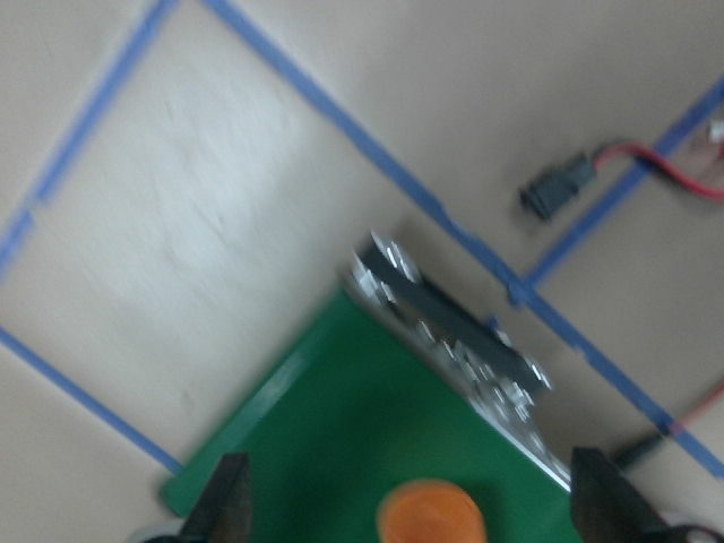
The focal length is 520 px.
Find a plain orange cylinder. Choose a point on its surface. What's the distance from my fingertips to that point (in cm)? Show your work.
Where the fingertips would meet: pixel (405, 461), depth ≈ 16.0 cm
Plain orange cylinder: pixel (423, 511), depth ≈ 27.8 cm
Ahead = object depth − fingertip depth = 27.8 − 16.0 = 11.8 cm
Right of the fingertips ≈ 1.9 cm
Down from the fingertips ≈ 6.9 cm
Total distance = √(ahead² + right² + down²) = √(11.8² + 1.9² + 6.9²) = 13.8 cm
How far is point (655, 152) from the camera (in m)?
0.284
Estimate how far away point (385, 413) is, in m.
0.296
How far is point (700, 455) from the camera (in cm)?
33.7
